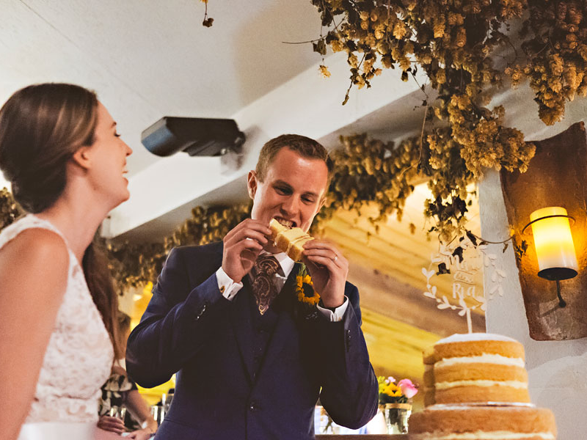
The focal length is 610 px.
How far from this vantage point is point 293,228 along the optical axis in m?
1.75

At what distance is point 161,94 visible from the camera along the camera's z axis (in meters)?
4.71

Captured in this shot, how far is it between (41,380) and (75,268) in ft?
0.61

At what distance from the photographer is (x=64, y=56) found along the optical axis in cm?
450

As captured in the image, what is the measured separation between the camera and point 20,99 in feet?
3.41

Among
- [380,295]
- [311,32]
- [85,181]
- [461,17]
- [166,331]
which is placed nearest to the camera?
[85,181]

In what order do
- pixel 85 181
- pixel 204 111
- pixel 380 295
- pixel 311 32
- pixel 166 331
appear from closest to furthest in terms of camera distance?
pixel 85 181 → pixel 166 331 → pixel 311 32 → pixel 204 111 → pixel 380 295

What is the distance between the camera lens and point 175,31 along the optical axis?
160 inches

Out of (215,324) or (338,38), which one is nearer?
(215,324)

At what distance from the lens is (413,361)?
800 centimetres

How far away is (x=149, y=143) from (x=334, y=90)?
4.95ft

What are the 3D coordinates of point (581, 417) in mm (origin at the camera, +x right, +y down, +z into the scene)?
(1169, 803, 2489)

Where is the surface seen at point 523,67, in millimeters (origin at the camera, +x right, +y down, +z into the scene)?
(1018, -674, 2710)

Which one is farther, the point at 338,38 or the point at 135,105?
the point at 135,105

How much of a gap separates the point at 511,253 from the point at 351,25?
4.25 ft

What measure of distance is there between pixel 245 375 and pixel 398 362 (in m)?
6.59

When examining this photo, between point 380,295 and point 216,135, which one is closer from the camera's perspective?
point 216,135

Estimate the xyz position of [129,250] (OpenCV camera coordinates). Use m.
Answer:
(-1.62, 0.30, 6.02)

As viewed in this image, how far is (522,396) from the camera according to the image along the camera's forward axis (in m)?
1.28

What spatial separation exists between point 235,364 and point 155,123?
3197 mm

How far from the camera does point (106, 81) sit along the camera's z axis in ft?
15.3

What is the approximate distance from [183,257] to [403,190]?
7.55 feet

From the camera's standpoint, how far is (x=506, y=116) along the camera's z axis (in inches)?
121
